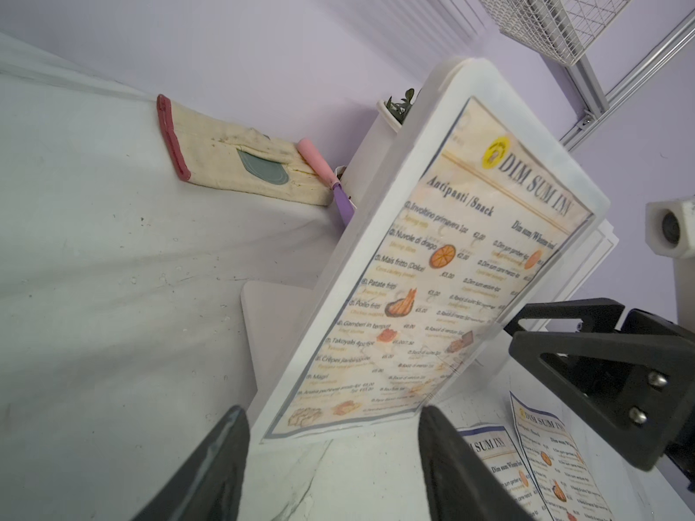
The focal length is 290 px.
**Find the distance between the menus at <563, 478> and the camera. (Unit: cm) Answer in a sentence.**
From where the picture was taken, the menus at <563, 478> is about 34.6 centimeters away.

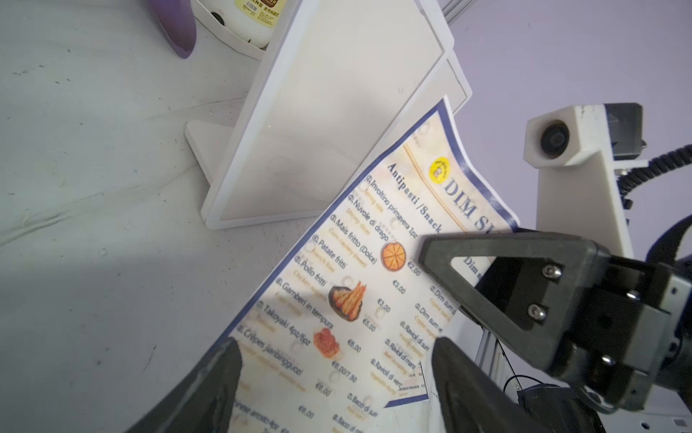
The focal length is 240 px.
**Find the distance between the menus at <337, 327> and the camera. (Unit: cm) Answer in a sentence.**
From where the picture was taken, the menus at <337, 327> is about 12.7 centimeters away.

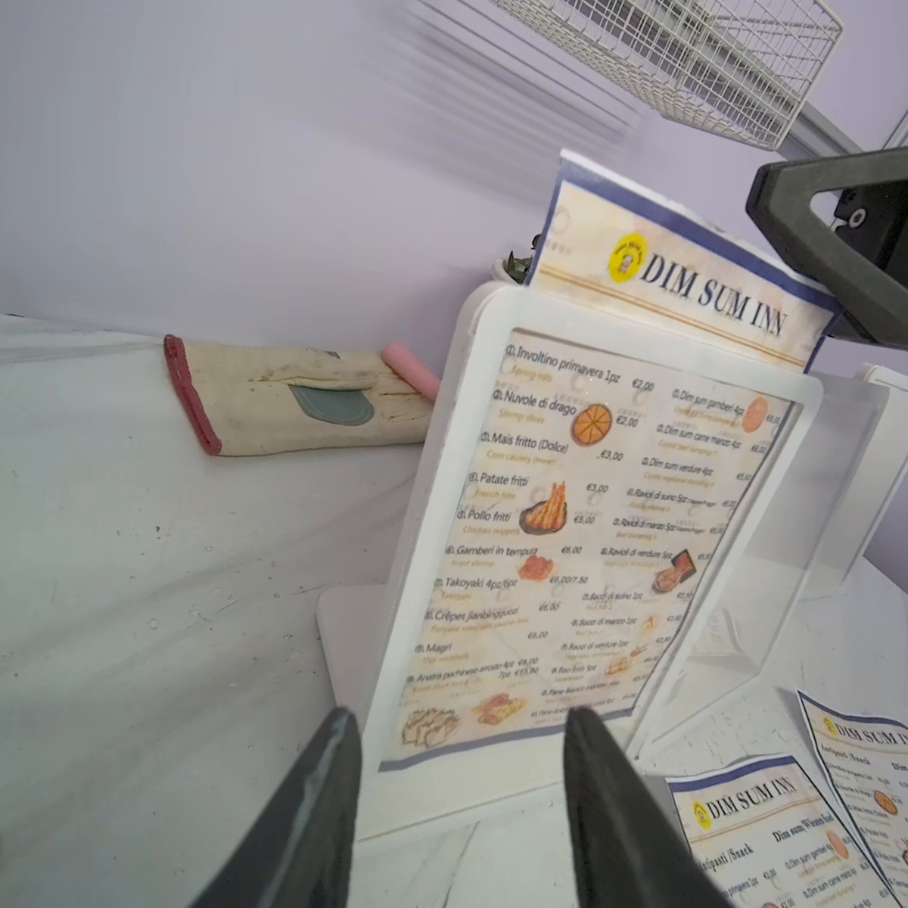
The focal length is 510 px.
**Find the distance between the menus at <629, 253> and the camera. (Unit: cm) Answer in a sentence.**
From where the picture was taken, the menus at <629, 253> is about 14.6 centimeters away.

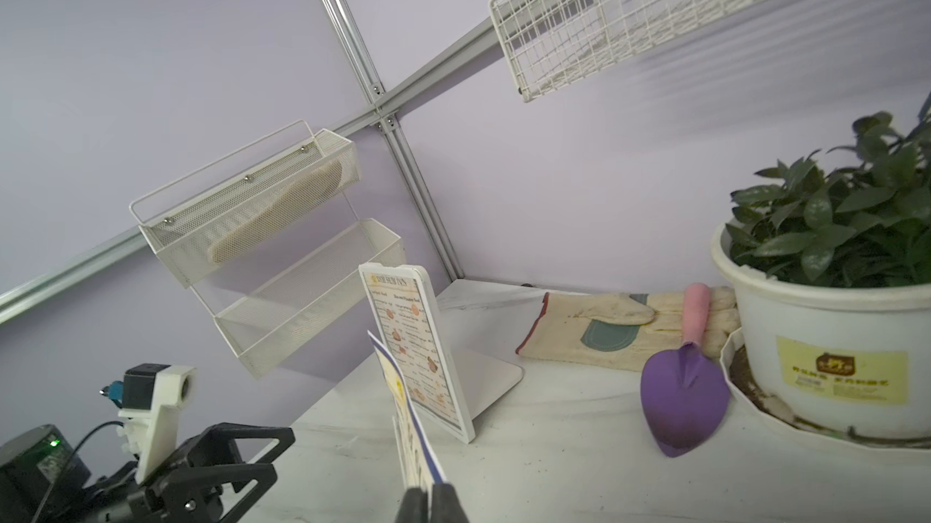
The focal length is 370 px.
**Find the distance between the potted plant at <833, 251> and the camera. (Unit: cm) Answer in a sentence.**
From where the picture was taken, the potted plant at <833, 251> is about 22.7 centimeters away.

